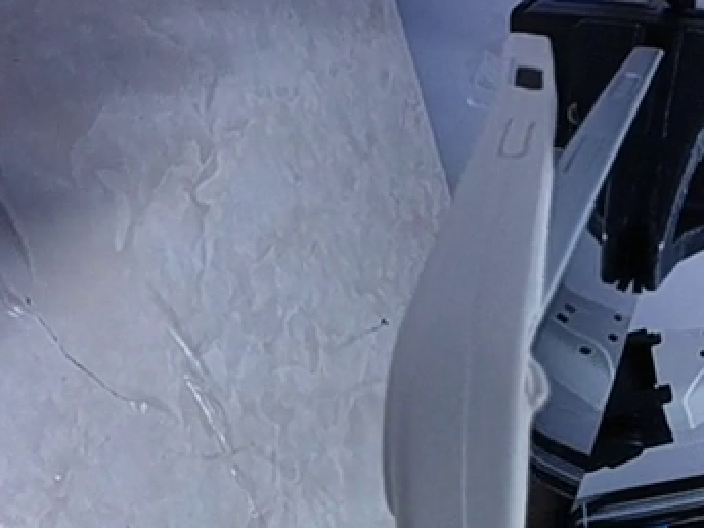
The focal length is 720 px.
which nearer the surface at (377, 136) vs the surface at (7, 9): the surface at (7, 9)
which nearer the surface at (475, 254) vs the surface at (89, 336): the surface at (475, 254)
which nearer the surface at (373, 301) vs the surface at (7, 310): the surface at (7, 310)
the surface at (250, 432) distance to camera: 27.6 cm
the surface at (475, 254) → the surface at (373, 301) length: 35.2 cm
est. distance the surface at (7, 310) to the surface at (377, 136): 34.8 cm
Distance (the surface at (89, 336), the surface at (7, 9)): 10.2 cm
